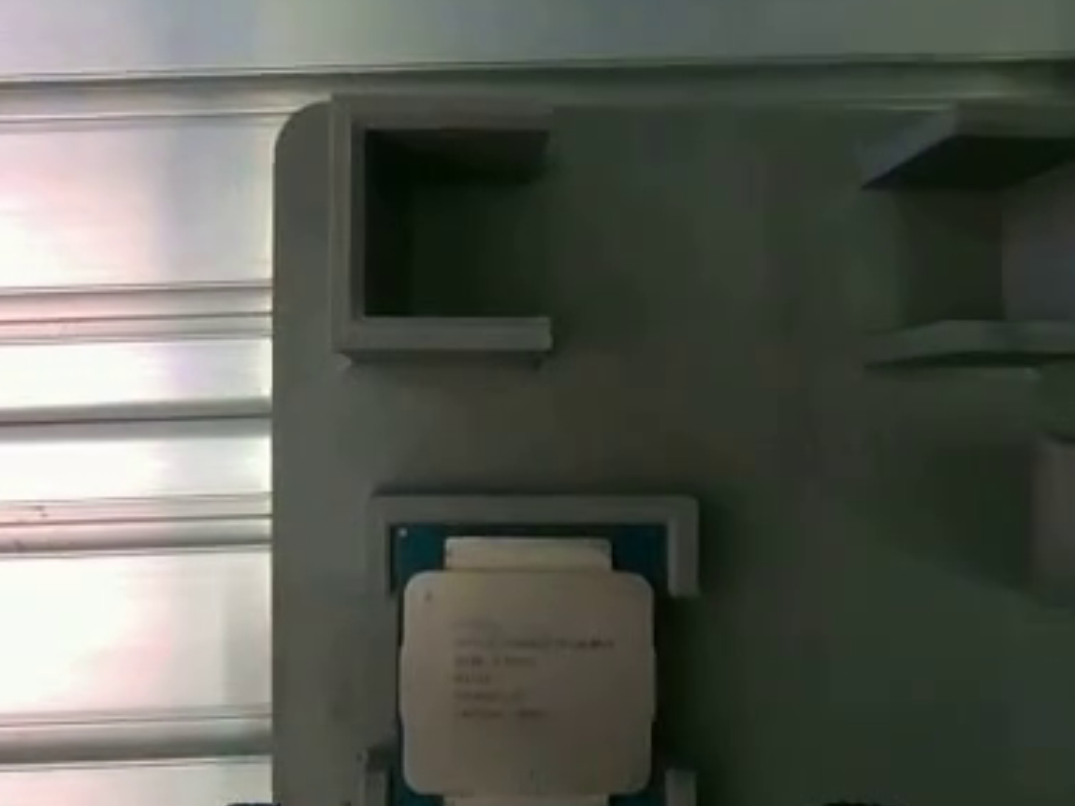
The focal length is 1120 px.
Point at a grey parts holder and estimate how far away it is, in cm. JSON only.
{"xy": [1031, 206], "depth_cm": 19.3}
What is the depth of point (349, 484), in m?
0.20
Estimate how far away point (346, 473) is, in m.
0.20
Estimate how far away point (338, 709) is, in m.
0.20
